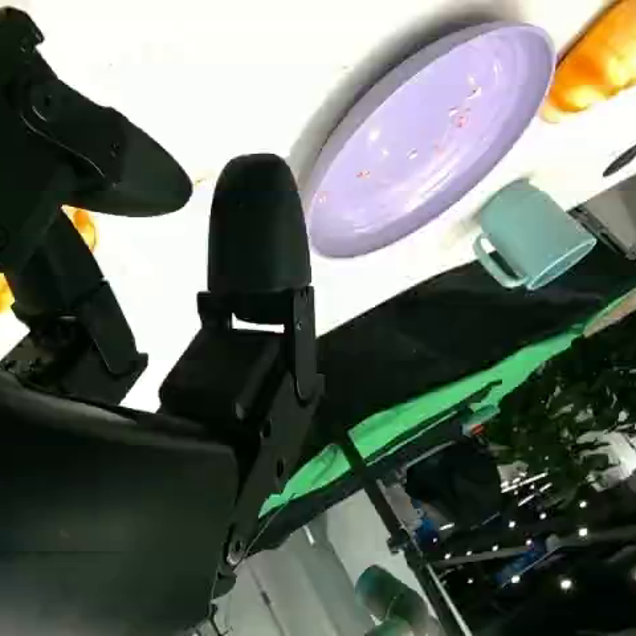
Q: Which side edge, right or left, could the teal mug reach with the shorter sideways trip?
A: Right.
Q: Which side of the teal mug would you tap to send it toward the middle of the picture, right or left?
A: Right.
